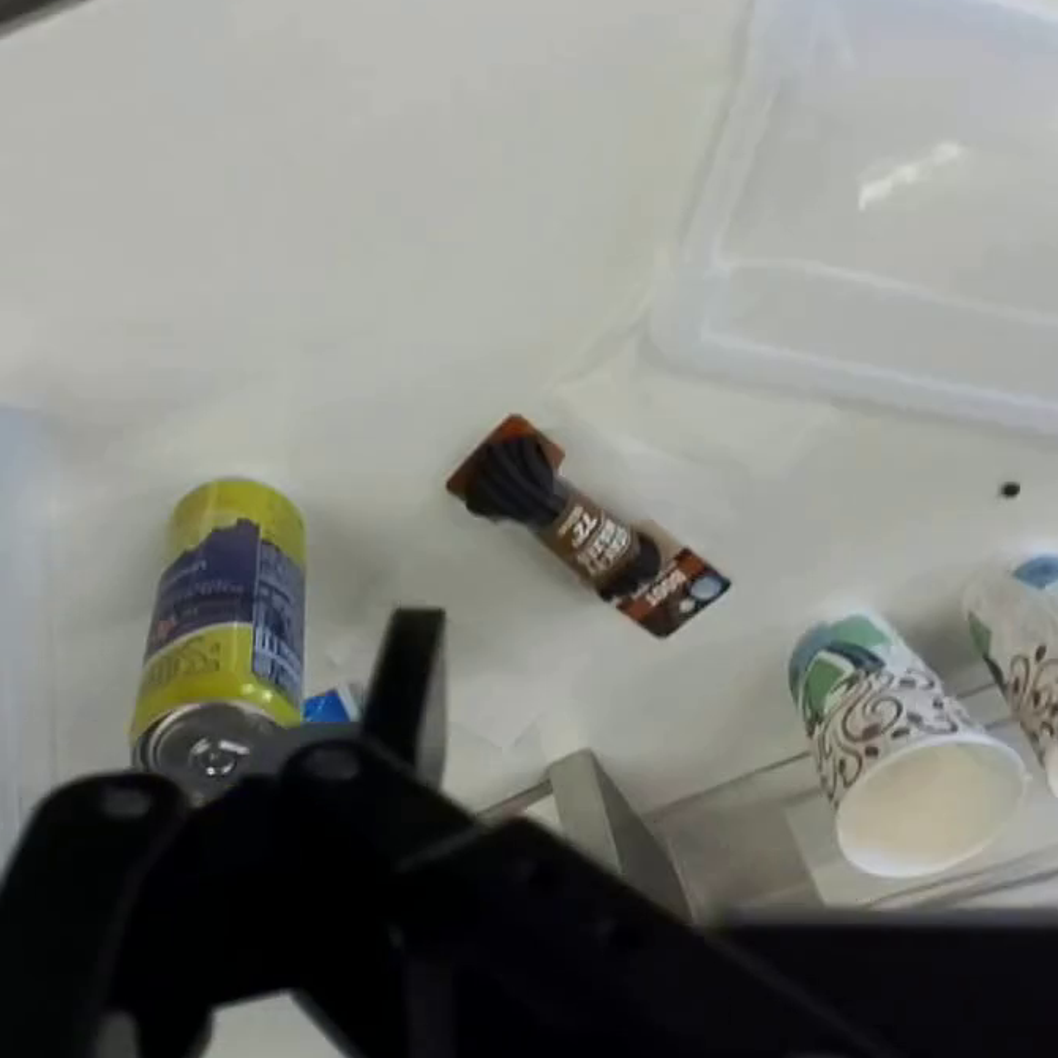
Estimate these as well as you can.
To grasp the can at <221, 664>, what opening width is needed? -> ~5.5 cm.
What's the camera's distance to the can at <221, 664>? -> ~38.6 cm.
